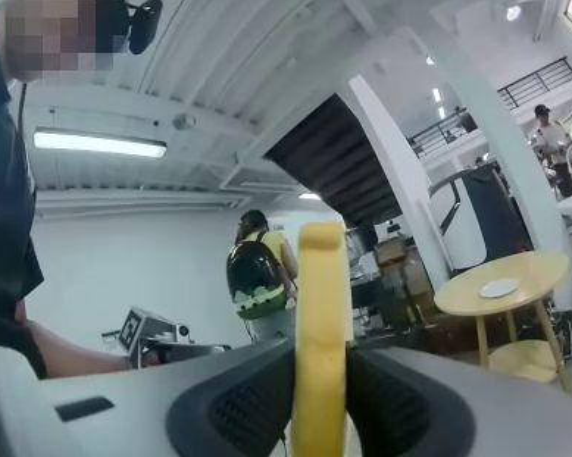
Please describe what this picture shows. The picture shows a tilted, wide-angle view of a bright indoor workspace, with a yellow object between the dark gripper parts in the foreground and several people in the room.
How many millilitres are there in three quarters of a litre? 750 millilitres
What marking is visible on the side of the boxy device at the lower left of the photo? A black-and-white square marker
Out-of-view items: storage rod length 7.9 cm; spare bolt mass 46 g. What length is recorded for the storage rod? 7.9 cm
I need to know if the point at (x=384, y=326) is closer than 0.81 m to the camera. No
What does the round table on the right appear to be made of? It appears to be made of light-coloured wood.
